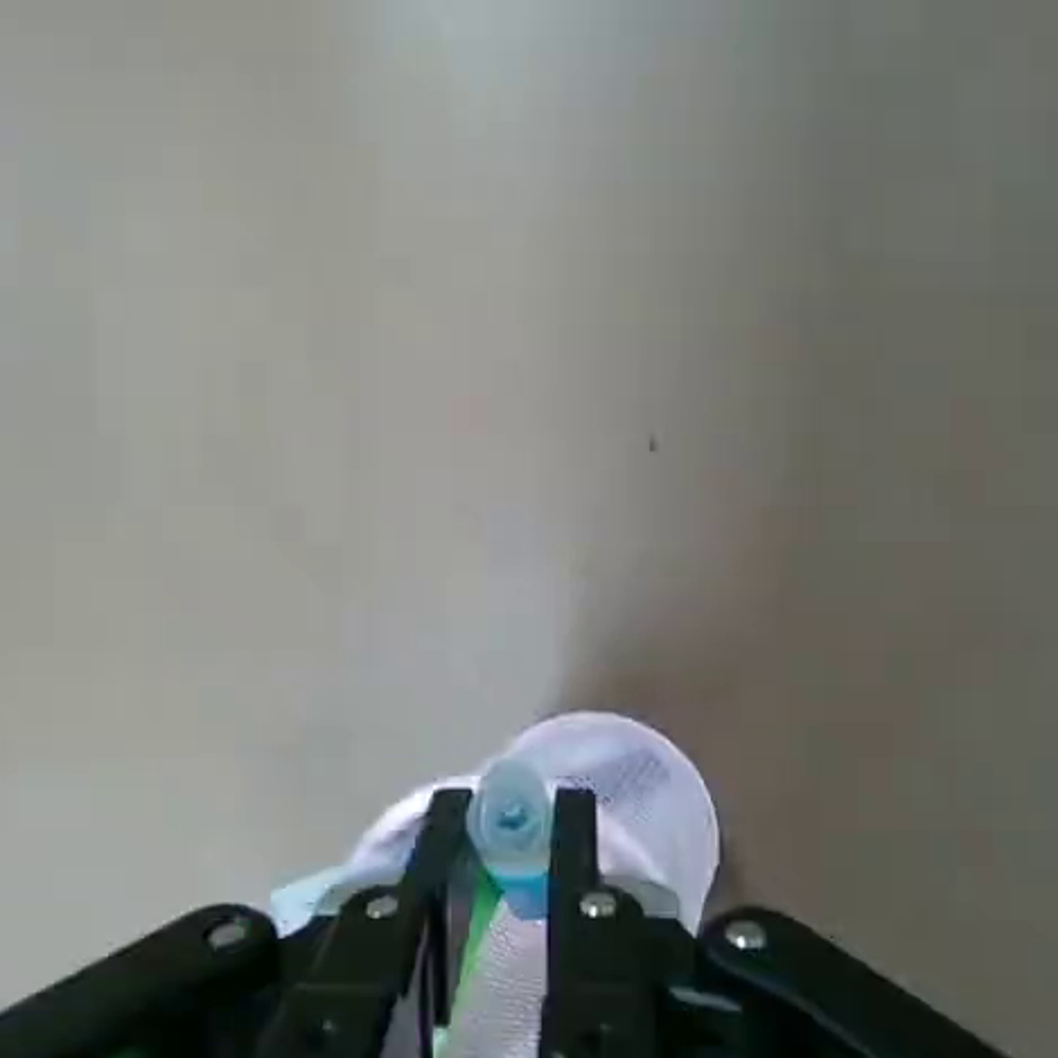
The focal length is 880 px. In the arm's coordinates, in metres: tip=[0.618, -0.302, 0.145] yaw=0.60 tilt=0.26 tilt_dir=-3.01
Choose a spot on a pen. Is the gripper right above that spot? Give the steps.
Pen: pixel (513, 826)
Where the gripper would land: (517, 837)
Offset right in the image ≈ 0.002 m
Offset up in the image ≈ 0.005 m
Image right, in the arm's axes = (cos(yaw), sin(yaw)) = (cos(0.60), sin(0.60)) = (0.825, 0.565)
Image up, in the arm's axes = (-sin(yaw), cos(yaw)) = (-0.565, 0.825)
Move = offset right × image right + offset up × image up = 0.002 × (0.825, 0.565) + 0.005 × (-0.565, 0.825) = (-0.001, 0.005) m
New position = tip + move = (0.618, -0.302) + (-0.001, 0.005) = (0.617, -0.297) m
Length of the move = √((-0.001)² + 0.005²) = 0.005 m
Lined up (within 0.02 m)? 0.005 < 0.02, so yes
